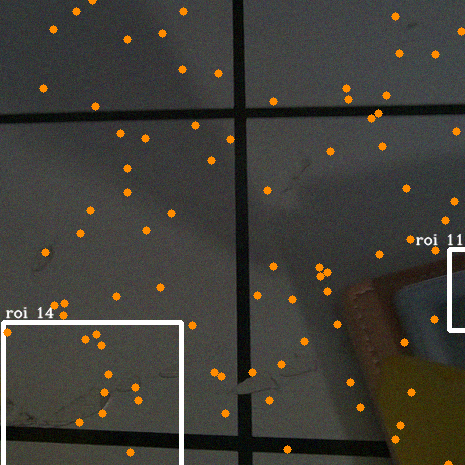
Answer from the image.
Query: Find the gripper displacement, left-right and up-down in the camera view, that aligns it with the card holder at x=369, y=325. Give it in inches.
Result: right: 2.1 inches, up: 0.0 inches
